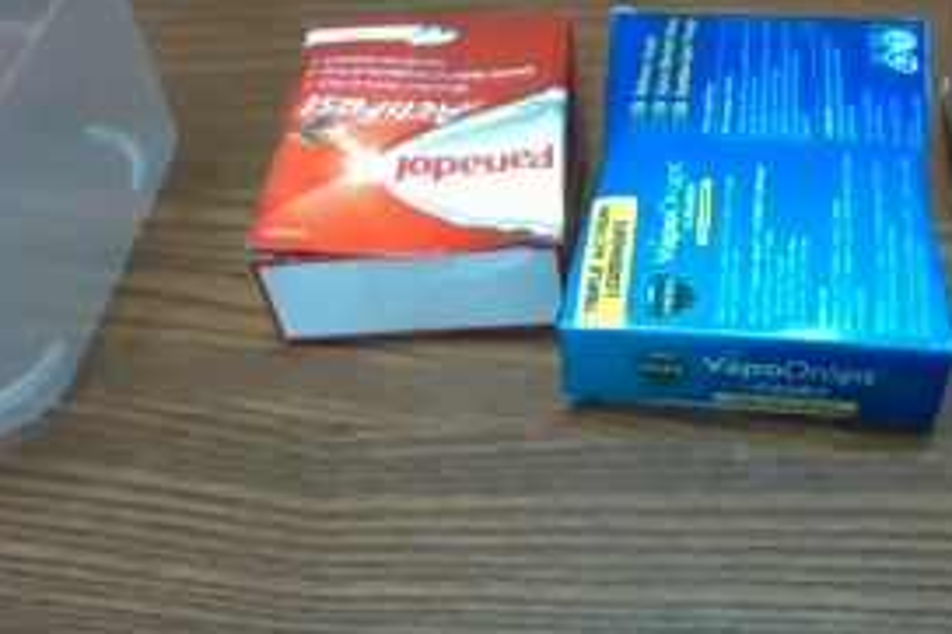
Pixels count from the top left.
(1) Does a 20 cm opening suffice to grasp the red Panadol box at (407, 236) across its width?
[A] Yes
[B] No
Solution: A
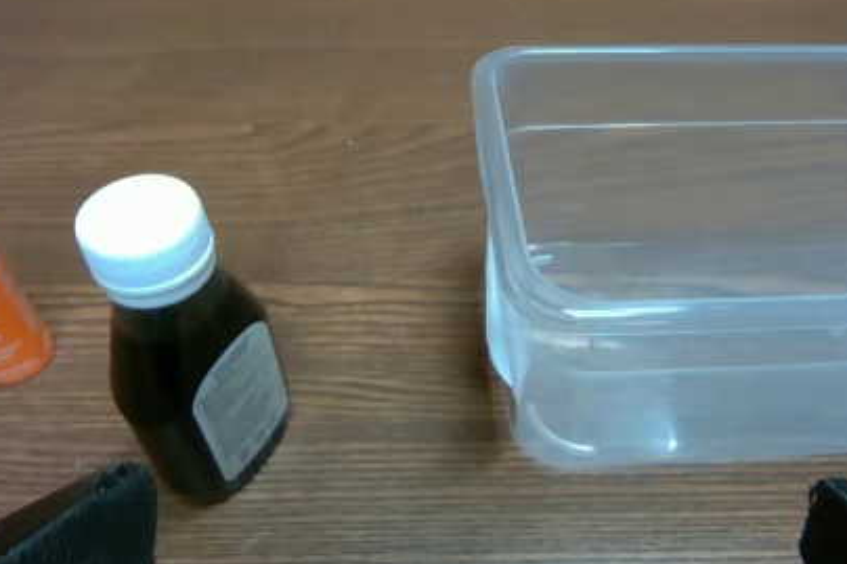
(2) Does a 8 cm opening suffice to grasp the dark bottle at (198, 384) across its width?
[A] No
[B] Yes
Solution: B
